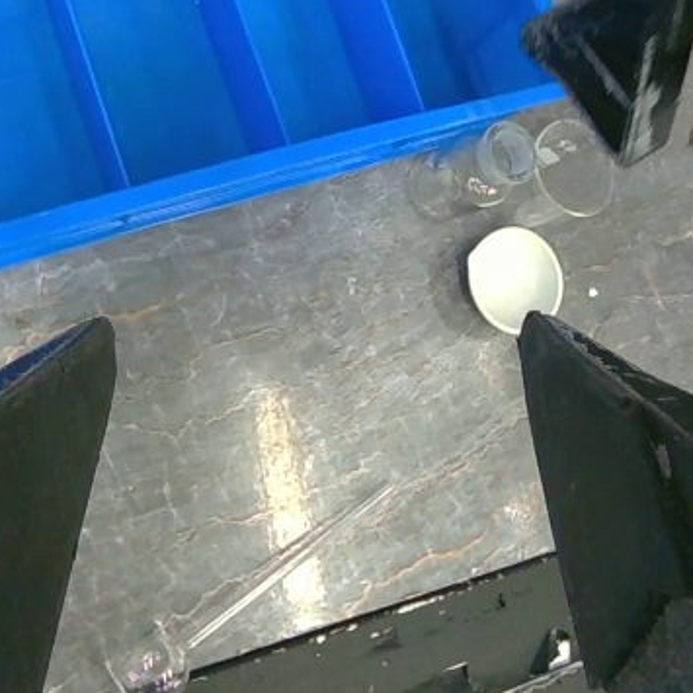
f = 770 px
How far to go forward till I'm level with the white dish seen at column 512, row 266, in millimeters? 205 mm
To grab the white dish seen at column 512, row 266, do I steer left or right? right
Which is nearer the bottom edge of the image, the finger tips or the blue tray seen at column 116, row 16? the finger tips
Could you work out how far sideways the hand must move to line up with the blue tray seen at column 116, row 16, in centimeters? 11.3 cm to the left
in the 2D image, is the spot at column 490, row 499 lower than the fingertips yep
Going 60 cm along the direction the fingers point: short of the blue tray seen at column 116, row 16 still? nope
